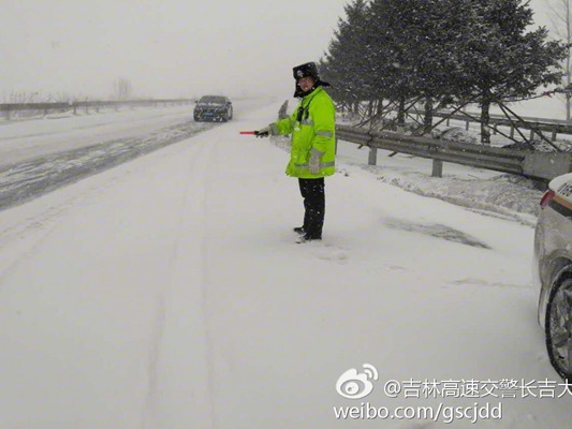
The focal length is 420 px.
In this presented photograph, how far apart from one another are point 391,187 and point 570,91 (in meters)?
9.59

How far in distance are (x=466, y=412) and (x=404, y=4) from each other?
737 inches

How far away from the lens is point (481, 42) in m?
13.2

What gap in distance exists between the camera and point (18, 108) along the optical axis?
19604 mm

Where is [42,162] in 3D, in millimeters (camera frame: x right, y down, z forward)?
(-5448, -1165, 9314)

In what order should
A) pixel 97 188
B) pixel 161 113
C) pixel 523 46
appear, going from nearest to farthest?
pixel 97 188, pixel 523 46, pixel 161 113

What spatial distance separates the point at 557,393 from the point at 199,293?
8.47 feet

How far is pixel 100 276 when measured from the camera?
3805 mm

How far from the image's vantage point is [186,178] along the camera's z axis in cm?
849

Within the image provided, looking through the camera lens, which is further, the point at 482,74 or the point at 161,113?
the point at 161,113

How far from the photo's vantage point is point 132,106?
39.0 m

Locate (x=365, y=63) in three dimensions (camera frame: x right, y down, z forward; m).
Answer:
(4.21, -8.00, 22.34)

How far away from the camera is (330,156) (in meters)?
4.60

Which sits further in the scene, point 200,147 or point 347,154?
point 347,154

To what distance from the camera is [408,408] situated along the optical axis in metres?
2.35

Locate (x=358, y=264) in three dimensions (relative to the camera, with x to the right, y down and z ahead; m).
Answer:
(0.75, 0.51, 4.32)

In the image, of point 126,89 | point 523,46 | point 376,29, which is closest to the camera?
point 523,46

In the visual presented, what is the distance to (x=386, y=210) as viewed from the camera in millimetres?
6636

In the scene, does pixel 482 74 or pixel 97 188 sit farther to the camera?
pixel 482 74

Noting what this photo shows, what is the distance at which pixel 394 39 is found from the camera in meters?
17.8

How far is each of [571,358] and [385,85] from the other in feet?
61.8

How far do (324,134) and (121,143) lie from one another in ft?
35.0

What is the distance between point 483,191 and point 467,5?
786 centimetres
